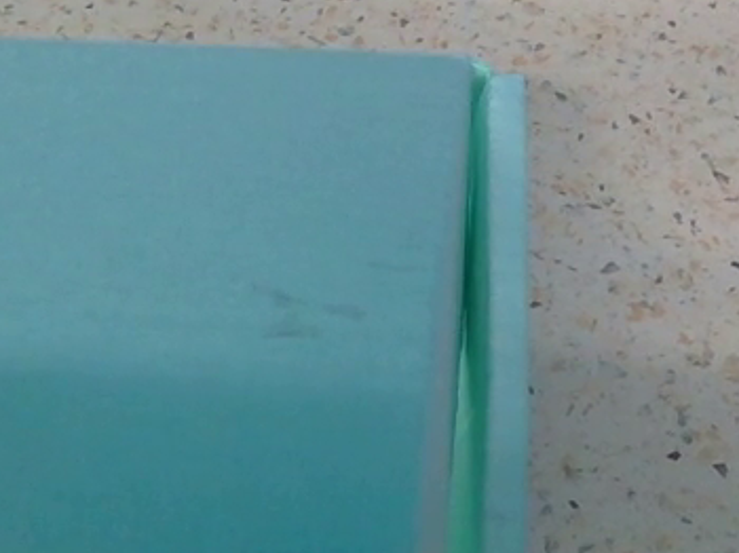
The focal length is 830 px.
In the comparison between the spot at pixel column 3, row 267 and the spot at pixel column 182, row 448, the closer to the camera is the spot at pixel column 182, row 448.
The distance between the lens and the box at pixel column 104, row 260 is 9.5 cm.
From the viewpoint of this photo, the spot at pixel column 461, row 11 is 20.4 cm away.
